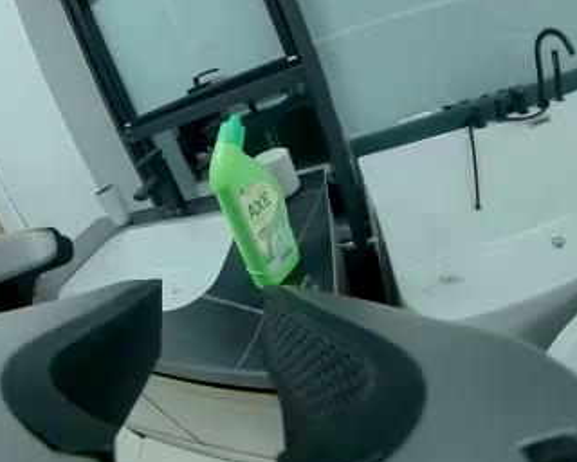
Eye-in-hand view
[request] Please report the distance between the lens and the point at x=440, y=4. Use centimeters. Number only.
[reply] 77.5
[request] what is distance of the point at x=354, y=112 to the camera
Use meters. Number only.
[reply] 1.062
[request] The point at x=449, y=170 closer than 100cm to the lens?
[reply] Yes
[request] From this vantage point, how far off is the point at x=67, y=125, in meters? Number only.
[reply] 0.797
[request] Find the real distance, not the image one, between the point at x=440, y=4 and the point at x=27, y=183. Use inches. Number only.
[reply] 82.8
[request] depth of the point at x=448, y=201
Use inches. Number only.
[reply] 28.2
